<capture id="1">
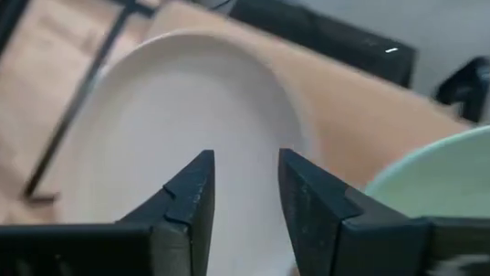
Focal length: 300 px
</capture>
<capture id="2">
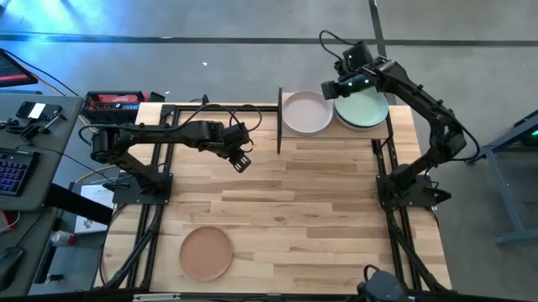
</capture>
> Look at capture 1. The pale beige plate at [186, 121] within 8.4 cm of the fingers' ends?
No
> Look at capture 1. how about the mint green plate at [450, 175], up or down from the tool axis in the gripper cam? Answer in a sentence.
As shown by the wrist cam, the gripper reaches the mint green plate at [450, 175] in aim by moving down.
